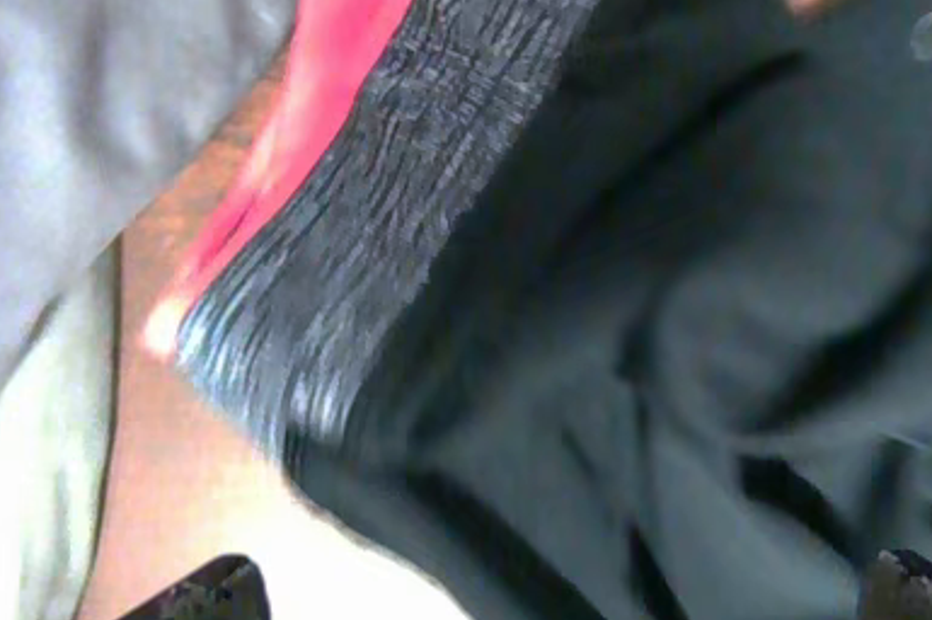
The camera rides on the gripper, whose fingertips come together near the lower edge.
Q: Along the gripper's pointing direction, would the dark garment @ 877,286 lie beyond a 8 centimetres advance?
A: yes
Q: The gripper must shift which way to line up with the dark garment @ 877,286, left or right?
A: right
